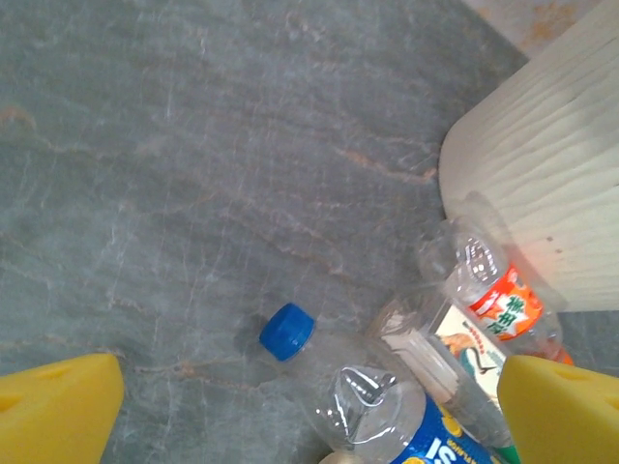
relative position of the blue-labelled bottle wrt fingertips in gripper coords
=> right: 42 mm, down: 106 mm, forward: 72 mm
From the wrist camera view, is the blue cap on the gripper's left side? Return a boolean.
=> true
I'd like the distance from the camera to the blue cap.
=> 206 mm
